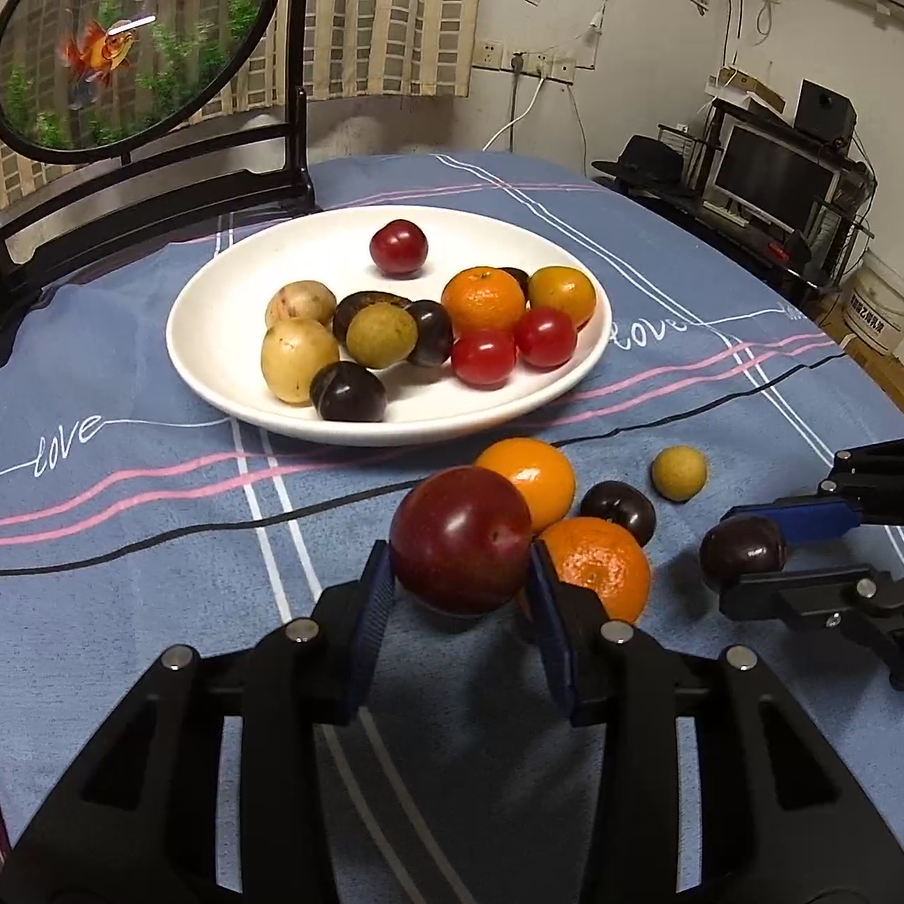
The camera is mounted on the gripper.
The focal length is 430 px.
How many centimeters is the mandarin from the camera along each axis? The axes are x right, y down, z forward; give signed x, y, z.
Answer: (4.2, 3.8, 12.1)
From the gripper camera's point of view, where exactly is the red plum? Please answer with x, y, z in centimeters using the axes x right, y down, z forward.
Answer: (0.1, 2.3, 9.9)
